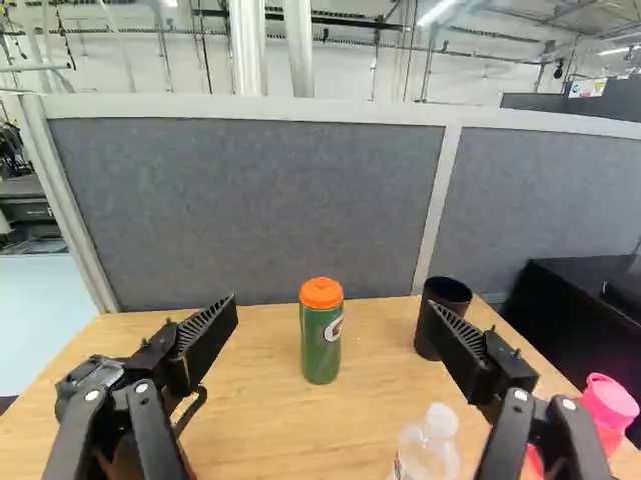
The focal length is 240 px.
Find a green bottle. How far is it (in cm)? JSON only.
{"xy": [322, 344], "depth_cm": 41.6}
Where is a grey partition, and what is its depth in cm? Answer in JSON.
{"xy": [250, 210], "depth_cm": 58.2}
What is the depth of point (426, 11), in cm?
447.7
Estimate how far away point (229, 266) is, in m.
0.640
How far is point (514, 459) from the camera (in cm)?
8.0
